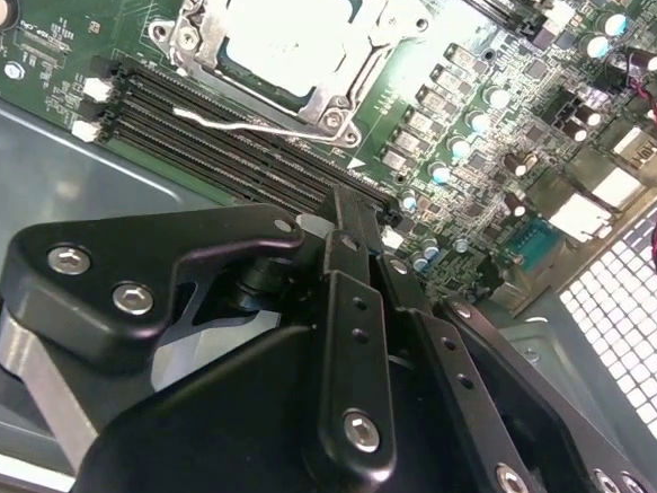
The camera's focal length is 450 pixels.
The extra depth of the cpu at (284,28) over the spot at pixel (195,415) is 11.6 cm.
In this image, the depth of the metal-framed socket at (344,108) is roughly 20.1 cm.
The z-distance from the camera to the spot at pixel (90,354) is 6.6 cm.
